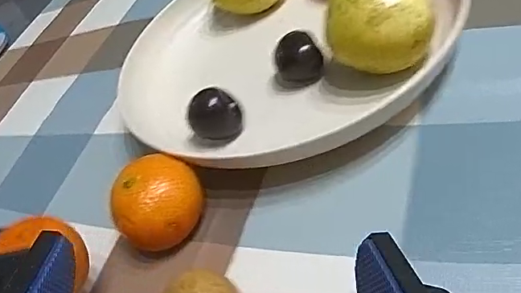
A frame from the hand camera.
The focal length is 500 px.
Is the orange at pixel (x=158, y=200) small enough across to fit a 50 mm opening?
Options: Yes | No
Yes
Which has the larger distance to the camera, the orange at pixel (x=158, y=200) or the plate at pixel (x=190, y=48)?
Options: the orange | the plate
the plate
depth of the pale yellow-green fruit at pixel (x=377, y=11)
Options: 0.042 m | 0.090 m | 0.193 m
0.193 m
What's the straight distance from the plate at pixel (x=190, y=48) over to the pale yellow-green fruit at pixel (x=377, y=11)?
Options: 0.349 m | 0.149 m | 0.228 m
0.149 m
